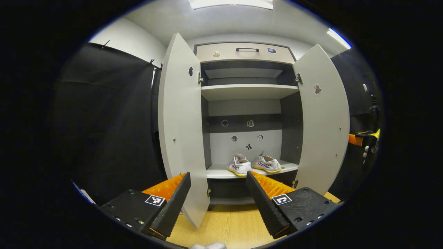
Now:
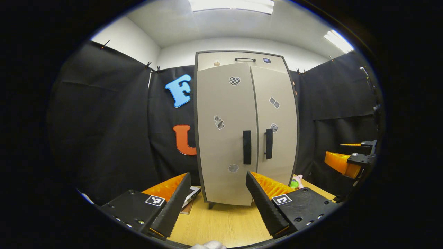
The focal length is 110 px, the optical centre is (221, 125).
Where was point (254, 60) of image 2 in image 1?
[257, 50]
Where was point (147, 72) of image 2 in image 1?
[150, 69]
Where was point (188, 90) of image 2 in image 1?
hidden
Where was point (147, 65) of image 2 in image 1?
[150, 62]
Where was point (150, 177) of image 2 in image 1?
[152, 174]
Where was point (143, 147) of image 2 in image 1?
[145, 145]
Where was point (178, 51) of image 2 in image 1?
hidden
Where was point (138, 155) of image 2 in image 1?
[140, 152]
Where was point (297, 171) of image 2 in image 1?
hidden
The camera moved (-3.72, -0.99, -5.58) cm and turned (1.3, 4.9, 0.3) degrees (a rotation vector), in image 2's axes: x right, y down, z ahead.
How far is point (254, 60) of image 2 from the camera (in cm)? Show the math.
Match in image 1: (257, 50)
Lens distortion: too large to triangulate
Estimated depth: about 46.9 cm
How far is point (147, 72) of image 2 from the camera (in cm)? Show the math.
Match in image 1: (150, 69)
Lens distortion: too large to triangulate
Estimated depth: about 84.2 cm
